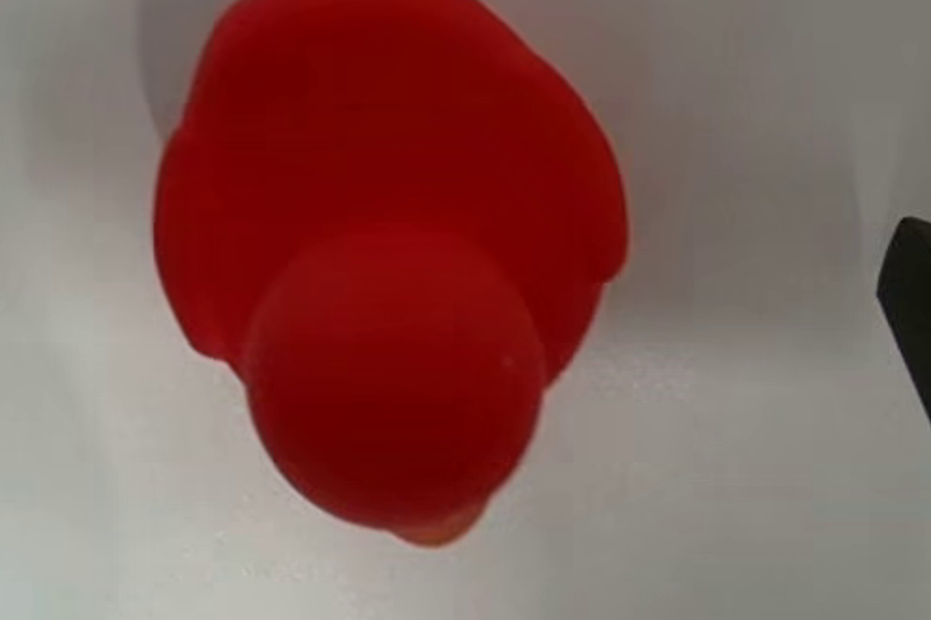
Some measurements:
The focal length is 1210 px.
> Could a parallel gripper set to 3 cm close around the duck? Answer yes or no.
No
> How far back from the lens is the duck (cm)? Tell me briefly.
It's about 10 cm away.
